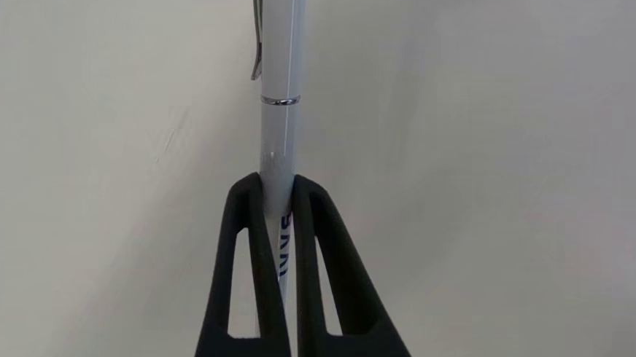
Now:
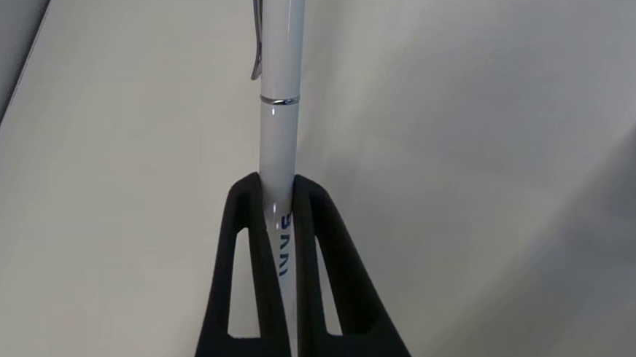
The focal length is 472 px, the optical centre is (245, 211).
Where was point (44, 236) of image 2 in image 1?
out of view
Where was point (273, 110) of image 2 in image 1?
moved
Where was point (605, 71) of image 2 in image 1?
out of view
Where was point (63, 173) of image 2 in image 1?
out of view
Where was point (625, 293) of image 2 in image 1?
out of view
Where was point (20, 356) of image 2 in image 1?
out of view
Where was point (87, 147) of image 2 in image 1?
out of view
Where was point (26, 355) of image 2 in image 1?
out of view
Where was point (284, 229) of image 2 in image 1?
moved
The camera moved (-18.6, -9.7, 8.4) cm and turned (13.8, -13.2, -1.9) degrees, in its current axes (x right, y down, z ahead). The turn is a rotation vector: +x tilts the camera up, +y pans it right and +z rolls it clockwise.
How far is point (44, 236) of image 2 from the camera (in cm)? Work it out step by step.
In image 1: out of view, so can't triangulate
Depth by eye ≈ 20.2 cm
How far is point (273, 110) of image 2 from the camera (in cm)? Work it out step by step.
In image 1: it moved, so can't triangulate
Depth by eye ≈ 10.9 cm
